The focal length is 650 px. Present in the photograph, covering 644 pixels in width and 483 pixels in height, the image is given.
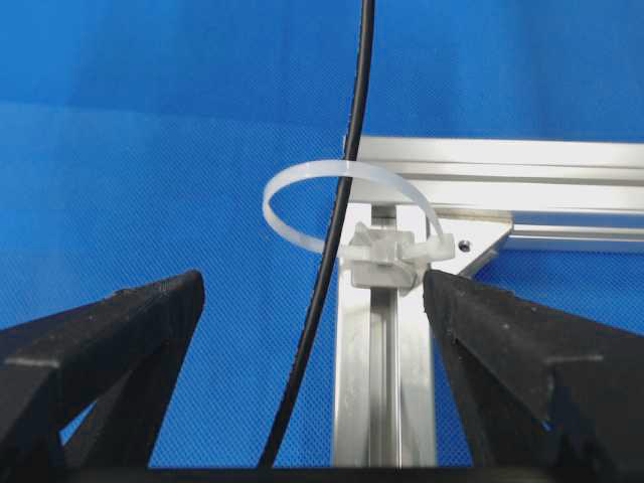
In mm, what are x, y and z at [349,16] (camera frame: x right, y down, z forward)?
(14, -105, 293)

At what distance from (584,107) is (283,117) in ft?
0.402

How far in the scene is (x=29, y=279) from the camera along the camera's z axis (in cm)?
24.1

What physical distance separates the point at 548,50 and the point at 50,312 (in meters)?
0.227

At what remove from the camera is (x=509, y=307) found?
0.372 ft

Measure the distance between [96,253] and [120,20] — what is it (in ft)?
0.389

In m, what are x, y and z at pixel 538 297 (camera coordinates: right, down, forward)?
(0.078, 0.016, 0.231)

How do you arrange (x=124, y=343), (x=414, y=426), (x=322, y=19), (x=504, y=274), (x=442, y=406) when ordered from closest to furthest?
(x=124, y=343), (x=414, y=426), (x=442, y=406), (x=504, y=274), (x=322, y=19)

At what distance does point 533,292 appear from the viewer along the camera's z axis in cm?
23.2

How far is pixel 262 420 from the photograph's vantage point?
0.701 feet

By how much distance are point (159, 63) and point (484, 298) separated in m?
0.212

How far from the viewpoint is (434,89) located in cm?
27.3

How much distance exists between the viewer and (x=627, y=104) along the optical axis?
266 mm

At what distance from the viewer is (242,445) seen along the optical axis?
21.0 cm

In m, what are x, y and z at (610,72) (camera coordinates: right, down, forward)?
(0.122, -0.074, 0.273)

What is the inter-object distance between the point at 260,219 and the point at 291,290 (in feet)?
0.105

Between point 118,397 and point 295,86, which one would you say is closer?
point 118,397

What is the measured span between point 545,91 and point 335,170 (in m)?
0.151

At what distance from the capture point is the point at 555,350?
88mm

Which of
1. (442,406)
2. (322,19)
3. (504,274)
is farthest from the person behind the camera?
(322,19)

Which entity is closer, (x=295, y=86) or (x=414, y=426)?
(x=414, y=426)

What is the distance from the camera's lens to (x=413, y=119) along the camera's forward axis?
0.873 feet

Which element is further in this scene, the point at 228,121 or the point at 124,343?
the point at 228,121
